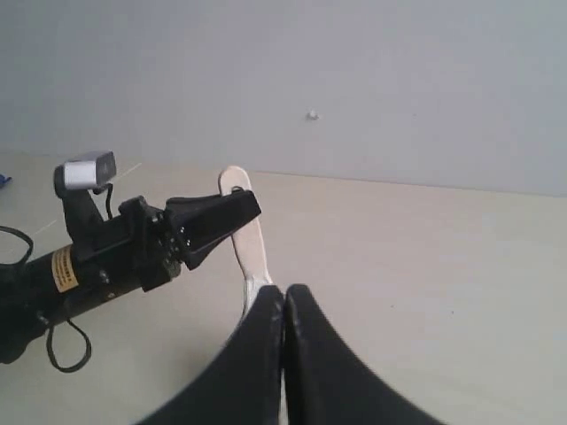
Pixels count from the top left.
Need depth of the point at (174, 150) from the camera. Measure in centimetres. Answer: The depth is 93.1 centimetres.
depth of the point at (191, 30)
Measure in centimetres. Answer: 74.0 centimetres, roughly.
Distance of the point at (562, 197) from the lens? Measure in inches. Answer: Estimated at 24.0 inches.
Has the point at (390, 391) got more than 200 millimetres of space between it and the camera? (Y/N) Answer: N
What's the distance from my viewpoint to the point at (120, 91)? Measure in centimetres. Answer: That's 90.1 centimetres.
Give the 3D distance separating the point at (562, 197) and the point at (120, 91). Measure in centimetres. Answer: It comes to 80.4 centimetres.
